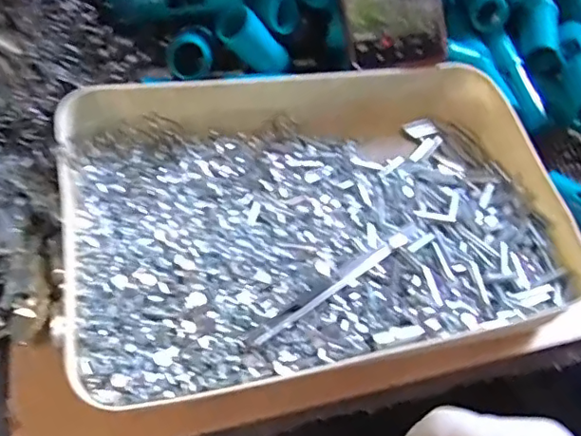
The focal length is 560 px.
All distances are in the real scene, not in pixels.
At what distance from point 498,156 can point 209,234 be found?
0.23m

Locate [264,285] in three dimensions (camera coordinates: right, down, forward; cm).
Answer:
(-1.6, 4.2, 34.4)

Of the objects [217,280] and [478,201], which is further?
[478,201]

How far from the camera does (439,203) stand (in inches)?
16.18

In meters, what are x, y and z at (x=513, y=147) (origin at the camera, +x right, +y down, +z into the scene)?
(0.165, -0.051, 0.430)

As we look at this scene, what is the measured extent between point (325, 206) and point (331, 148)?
0.07 metres

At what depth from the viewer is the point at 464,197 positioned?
42.0 centimetres

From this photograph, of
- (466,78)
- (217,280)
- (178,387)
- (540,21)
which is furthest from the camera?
(540,21)

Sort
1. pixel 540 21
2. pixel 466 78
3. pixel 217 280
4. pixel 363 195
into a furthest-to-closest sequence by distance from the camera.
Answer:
pixel 540 21 → pixel 466 78 → pixel 363 195 → pixel 217 280

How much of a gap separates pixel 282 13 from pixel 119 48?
0.442 feet

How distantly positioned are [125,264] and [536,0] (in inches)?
15.96

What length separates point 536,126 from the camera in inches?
19.35

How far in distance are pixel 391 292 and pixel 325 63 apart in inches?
9.34

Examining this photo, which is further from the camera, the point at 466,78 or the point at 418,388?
the point at 466,78

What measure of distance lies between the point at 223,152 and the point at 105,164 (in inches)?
3.41

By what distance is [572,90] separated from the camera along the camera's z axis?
47.2 centimetres

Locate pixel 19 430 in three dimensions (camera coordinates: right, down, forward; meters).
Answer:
(-0.162, 0.127, 0.324)

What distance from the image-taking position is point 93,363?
1.006 feet

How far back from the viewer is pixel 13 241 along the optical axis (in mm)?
349

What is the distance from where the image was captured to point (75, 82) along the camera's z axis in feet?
1.33

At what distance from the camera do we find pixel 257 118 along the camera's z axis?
443 millimetres

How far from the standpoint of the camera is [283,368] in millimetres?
314

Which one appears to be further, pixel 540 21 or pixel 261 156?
pixel 540 21
